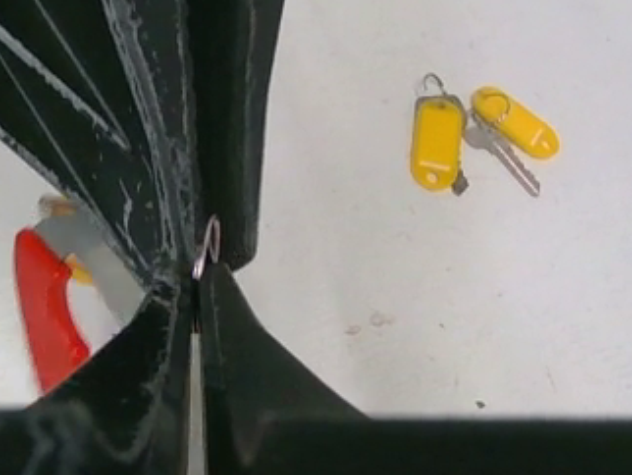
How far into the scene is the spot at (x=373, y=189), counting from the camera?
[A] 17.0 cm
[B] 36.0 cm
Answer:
[B] 36.0 cm
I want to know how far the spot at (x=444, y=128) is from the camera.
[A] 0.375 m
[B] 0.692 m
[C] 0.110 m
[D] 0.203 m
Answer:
[A] 0.375 m
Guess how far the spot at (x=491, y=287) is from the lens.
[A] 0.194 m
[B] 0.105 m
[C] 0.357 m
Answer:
[C] 0.357 m
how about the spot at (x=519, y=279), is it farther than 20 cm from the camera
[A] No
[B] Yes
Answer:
[B] Yes
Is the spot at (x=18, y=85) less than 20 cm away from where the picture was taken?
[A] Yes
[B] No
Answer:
[A] Yes
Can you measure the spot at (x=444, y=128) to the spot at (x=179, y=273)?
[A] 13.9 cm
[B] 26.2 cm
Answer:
[B] 26.2 cm
